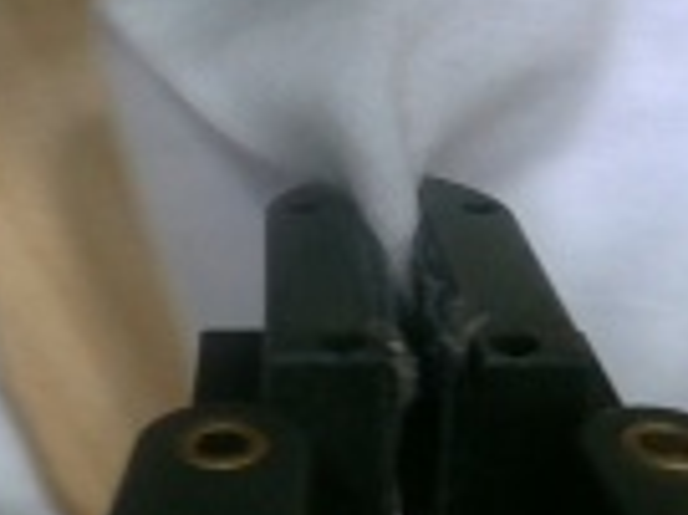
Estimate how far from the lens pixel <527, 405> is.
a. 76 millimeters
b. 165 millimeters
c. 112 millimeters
a. 76 millimeters
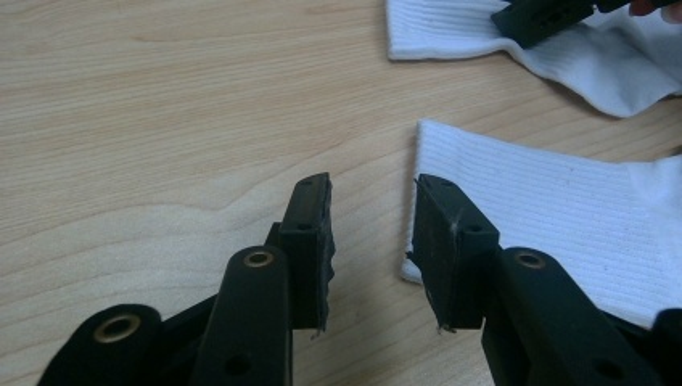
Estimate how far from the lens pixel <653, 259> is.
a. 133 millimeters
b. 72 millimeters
a. 133 millimeters
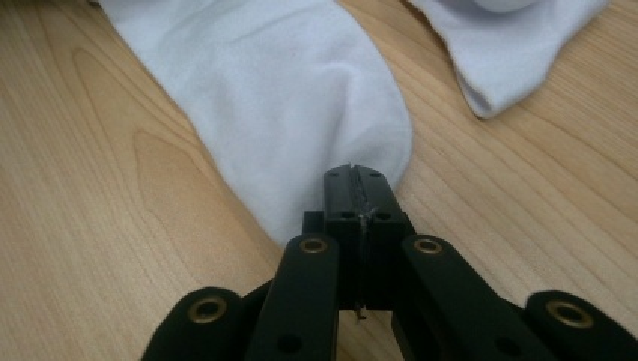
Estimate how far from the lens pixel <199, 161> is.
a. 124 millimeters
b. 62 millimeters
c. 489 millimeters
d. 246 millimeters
a. 124 millimeters
